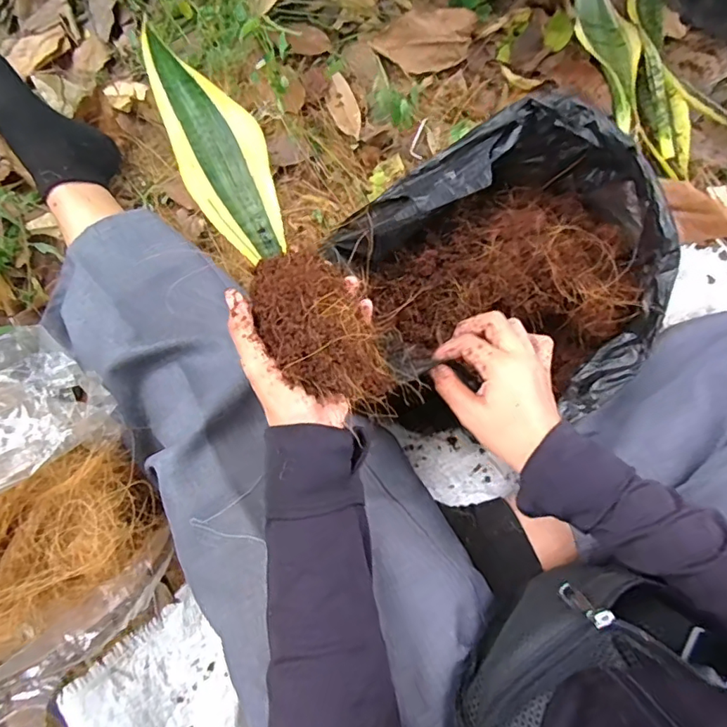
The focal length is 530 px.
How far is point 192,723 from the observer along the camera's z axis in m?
0.510

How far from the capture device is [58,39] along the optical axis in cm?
64.7

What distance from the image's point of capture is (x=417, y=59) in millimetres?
622

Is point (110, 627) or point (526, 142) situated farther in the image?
point (526, 142)

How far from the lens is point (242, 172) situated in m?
0.398

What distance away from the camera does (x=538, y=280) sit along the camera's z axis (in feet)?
1.586

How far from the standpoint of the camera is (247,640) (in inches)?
16.15

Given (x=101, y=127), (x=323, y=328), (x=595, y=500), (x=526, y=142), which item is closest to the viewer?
(x=323, y=328)

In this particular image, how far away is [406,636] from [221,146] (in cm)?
39.6

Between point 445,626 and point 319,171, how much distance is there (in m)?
0.466

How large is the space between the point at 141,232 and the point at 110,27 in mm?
334

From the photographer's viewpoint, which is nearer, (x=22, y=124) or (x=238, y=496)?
(x=238, y=496)

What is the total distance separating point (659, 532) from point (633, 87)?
0.504 m

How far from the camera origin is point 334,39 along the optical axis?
623 mm

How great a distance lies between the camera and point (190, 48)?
23.51 inches

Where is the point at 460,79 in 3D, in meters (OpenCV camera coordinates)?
(0.118, -0.348, 0.631)

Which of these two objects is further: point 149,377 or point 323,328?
point 149,377

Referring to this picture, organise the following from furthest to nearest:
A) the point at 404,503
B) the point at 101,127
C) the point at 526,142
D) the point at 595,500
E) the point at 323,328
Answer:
1. the point at 101,127
2. the point at 526,142
3. the point at 404,503
4. the point at 595,500
5. the point at 323,328

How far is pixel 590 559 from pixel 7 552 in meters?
0.460

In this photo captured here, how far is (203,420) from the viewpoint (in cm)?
41.3

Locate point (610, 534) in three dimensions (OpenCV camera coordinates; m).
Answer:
(0.169, 0.116, 0.380)

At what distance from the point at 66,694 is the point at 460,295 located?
515 mm

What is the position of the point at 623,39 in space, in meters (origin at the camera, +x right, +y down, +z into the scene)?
(0.310, -0.390, 0.624)
